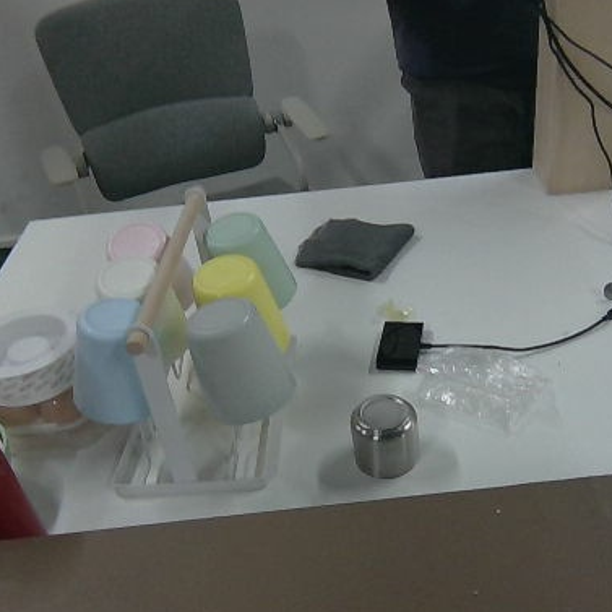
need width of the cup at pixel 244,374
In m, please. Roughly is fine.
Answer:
0.06 m
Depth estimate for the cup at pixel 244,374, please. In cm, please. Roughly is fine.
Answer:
58 cm
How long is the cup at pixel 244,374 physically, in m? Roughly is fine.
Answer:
0.10 m
